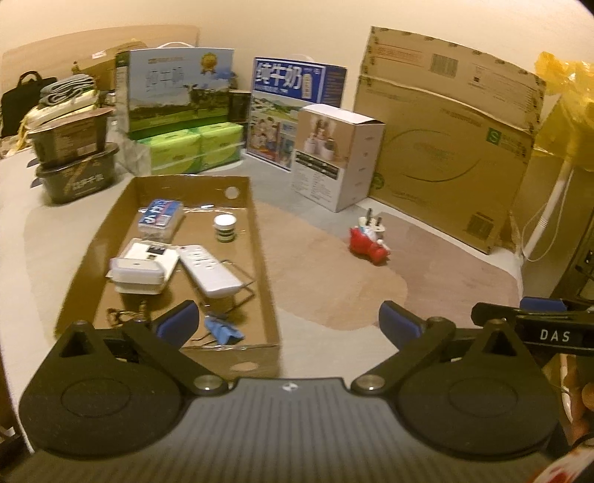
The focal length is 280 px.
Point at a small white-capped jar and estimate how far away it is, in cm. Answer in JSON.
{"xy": [225, 229], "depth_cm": 40.0}
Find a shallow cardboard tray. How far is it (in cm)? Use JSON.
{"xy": [242, 252], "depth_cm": 40.0}
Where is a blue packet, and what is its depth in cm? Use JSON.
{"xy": [160, 216], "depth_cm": 39.5}
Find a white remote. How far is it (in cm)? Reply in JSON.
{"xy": [209, 270], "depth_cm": 29.3}
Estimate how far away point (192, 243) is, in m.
0.40
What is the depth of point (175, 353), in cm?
7.1
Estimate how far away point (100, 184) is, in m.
0.50
